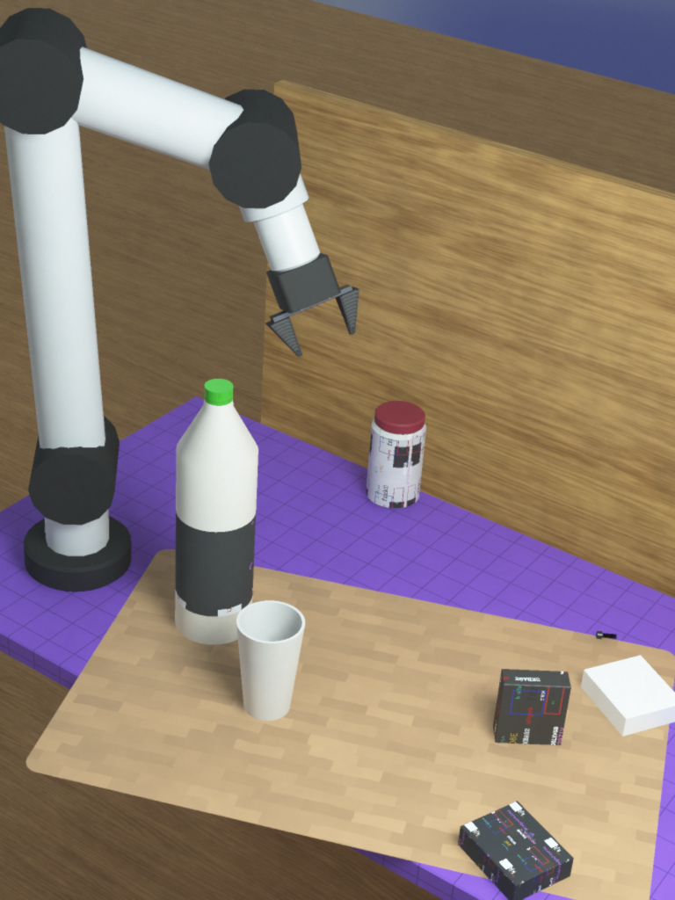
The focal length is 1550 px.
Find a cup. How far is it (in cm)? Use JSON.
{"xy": [269, 656], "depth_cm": 159.3}
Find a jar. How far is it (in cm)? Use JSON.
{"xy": [395, 454], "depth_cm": 195.9}
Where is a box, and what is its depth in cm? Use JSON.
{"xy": [630, 694], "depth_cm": 168.2}
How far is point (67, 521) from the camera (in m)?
1.776
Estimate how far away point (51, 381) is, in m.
1.699
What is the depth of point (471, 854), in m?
1.495
